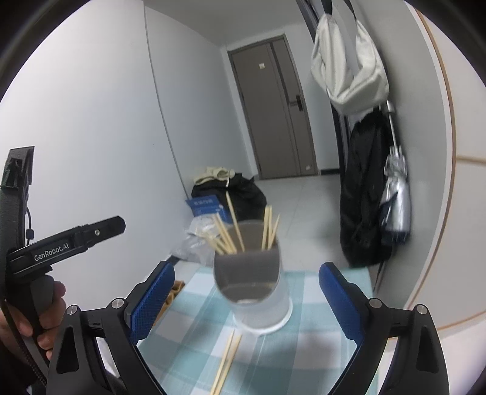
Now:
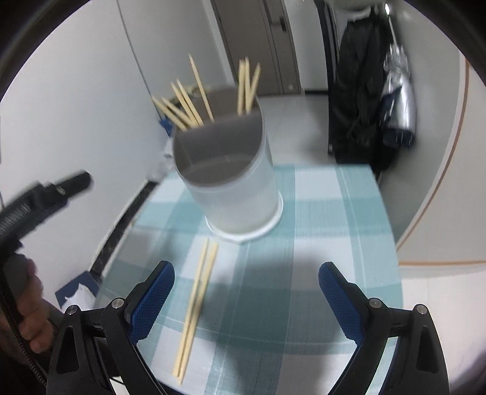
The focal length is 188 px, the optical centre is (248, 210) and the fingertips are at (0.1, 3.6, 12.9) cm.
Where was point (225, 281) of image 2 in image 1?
[245, 362]
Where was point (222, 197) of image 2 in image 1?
[248, 310]
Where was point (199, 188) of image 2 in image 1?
[232, 303]
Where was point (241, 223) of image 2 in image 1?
[260, 323]
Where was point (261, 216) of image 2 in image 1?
[275, 318]
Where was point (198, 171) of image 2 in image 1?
[232, 289]
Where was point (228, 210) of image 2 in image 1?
[251, 315]
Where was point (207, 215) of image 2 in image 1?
[234, 312]
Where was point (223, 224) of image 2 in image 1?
[246, 321]
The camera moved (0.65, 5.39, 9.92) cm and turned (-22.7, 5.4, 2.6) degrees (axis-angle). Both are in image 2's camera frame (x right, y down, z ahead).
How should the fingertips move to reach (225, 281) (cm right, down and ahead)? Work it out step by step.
Match in image 1: (245, 362)
Lens distortion: too large to triangulate
Depth by eye ≈ 21.8 cm
Right of the camera ≈ -2.7 cm
Down from the camera ≈ 8.8 cm
Offset = (right, down, depth) - fingertips = (-2.7, 8.8, 21.8) - (0.1, 3.6, 12.9) = (-2.8, 5.2, 8.9) cm
Is that point where the fingertips would close? no
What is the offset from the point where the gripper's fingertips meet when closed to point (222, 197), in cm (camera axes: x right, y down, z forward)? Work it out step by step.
Match in image 1: (248, 310)
Lens distortion: too large to triangulate
Depth by eye ≈ 19.0 cm
Right of the camera = (x - centre x) × depth / focal length = (222 - 248) × 19.0 / 188 = -2.6 cm
Down from the camera = (y - centre y) × depth / focal length = (197 - 210) × 19.0 / 188 = -1.3 cm
Offset = (right, down, depth) - fingertips = (-2.6, -1.3, 19.0) - (0.1, 3.6, 12.9) = (-2.7, -4.9, 6.1) cm
Is that point where the fingertips would close? no
